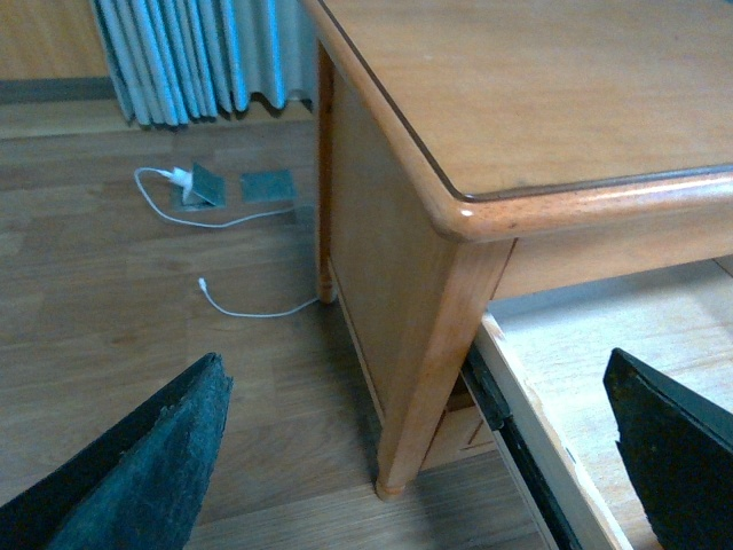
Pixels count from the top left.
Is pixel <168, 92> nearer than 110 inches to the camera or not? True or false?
True.
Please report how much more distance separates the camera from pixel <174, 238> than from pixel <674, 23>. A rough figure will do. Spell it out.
Nineteen inches.
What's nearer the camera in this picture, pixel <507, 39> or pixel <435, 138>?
Pixel <435, 138>.
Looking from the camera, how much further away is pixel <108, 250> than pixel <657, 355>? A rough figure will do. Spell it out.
Twenty inches.
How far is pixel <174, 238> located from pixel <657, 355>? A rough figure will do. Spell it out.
Thirty-four inches.
